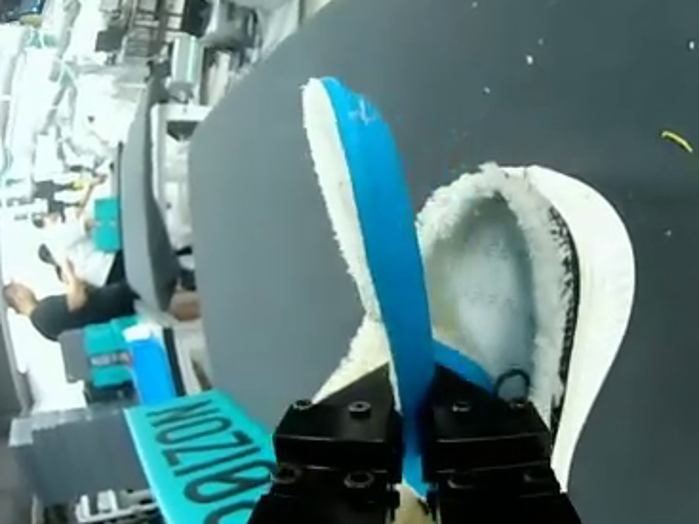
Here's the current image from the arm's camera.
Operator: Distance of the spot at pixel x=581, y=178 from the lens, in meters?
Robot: 0.14 m.
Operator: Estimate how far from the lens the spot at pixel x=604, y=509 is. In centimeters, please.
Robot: 14 cm.
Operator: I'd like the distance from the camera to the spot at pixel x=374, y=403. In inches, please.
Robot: 4 in.
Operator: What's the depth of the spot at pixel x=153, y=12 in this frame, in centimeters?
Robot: 294 cm.
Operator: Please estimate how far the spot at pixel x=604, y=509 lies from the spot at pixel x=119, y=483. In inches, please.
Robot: 70 in.
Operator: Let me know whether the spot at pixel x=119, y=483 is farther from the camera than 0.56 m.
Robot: Yes.
